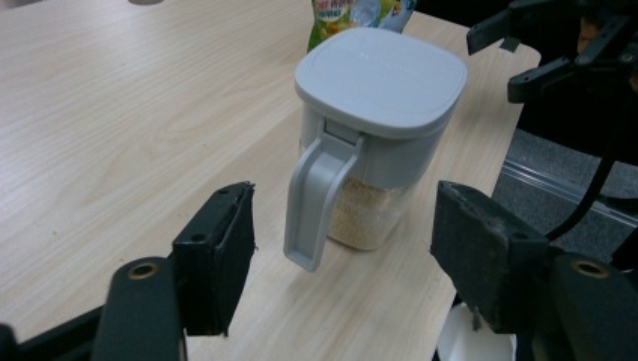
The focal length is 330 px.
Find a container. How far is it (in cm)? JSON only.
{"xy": [379, 81], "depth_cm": 15.7}
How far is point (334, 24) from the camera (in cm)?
32.8
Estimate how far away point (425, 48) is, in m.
0.182
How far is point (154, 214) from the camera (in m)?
0.224
